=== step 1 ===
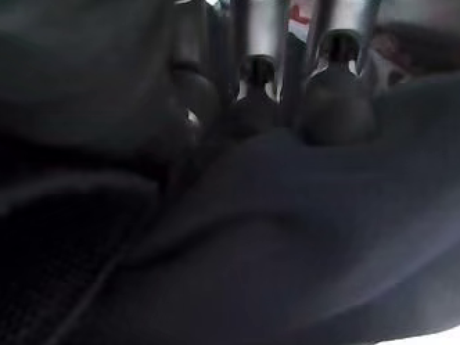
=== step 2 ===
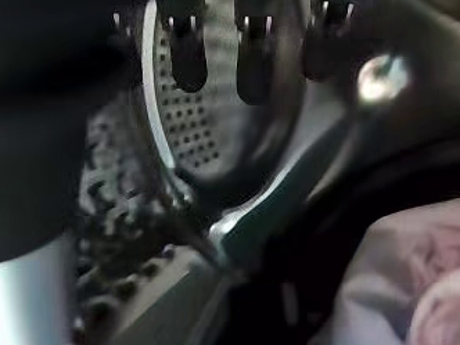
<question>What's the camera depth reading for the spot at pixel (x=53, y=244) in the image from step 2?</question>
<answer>6.8cm</answer>
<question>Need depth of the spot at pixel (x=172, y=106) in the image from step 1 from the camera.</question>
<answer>7.8cm</answer>
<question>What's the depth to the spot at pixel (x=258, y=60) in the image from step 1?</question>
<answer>11.2cm</answer>
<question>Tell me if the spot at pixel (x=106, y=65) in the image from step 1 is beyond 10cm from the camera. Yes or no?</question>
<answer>no</answer>
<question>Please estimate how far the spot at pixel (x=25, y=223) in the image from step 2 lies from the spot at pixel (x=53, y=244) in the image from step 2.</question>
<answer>0.7cm</answer>
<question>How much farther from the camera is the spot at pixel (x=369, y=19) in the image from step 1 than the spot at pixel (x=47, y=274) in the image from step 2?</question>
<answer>3.0cm</answer>
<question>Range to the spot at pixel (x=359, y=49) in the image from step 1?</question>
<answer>10.0cm</answer>
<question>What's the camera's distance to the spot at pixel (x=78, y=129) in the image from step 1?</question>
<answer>6.8cm</answer>
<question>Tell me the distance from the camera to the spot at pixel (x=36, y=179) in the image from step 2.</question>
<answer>6.0cm</answer>
